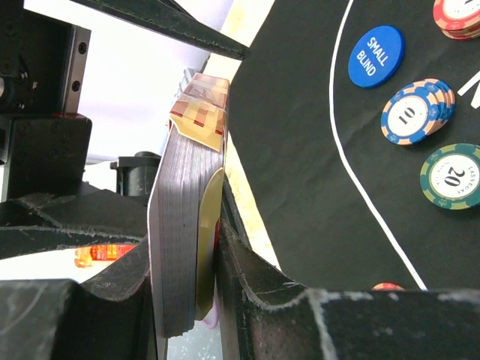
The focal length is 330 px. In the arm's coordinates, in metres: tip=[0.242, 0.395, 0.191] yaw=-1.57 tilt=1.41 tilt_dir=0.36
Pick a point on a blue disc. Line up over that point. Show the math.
Blue disc: at (375, 59)
Where the gripper would land: (430, 262)
Error right in the image ≈ 0.006 m, after correcting for the viewing angle (in raw pixels, the point is left of the landing spot)
Error up in the image ≈ 0.160 m
Image right, in the arm's axes = (cos(yaw), sin(yaw)) = (cos(-1.57), sin(-1.57)) = (0.001, -1.000)
Image up, in the arm's axes = (-sin(yaw), cos(yaw)) = (1.000, 0.001)
Move = error right × image right + error up × image up = 0.006 × (0.001, -1.000) + 0.160 × (1.000, 0.001) = (0.160, -0.006) m
Goal = tip + move = (0.242, 0.395) + (0.160, -0.006) = (0.402, 0.389) m
Length of the move = √(0.160² + (-0.006)²) = 0.160 m
Lined up to begin with (within 0.02 m)? 0.160 ≥ 0.02, so no
